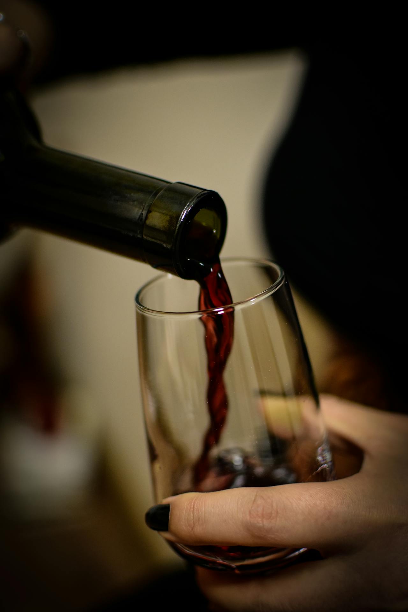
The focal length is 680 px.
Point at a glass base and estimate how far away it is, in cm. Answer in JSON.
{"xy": [238, 557], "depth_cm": 24.3}
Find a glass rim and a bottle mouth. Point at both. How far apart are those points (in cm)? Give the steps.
Glass rim: pixel (219, 308), depth ~ 22.4 cm
Bottle mouth: pixel (200, 234), depth ~ 22.7 cm
Gap across the image ~ 2.6 cm
Depth gap = 22.7 - 22.4 = 0.3 cm
Straight-line distance = sqrt(gap across the image**2 + depth gap**2) = sqrt(2.6**2 + 0.3**2) = 2.6 cm
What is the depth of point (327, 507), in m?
0.22
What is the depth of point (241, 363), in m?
0.23
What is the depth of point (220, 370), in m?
0.24
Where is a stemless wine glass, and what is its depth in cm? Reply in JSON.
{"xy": [253, 393], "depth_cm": 23.7}
